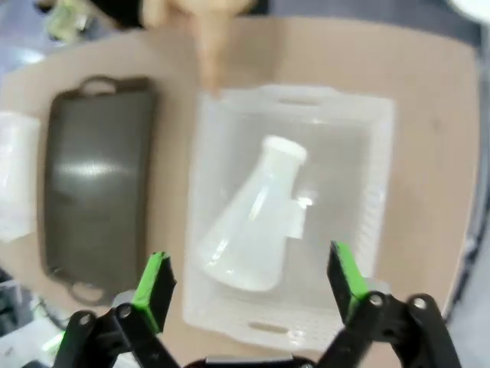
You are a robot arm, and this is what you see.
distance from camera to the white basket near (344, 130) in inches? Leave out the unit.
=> 13.1
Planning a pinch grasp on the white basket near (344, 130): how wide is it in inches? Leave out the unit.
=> 8.2
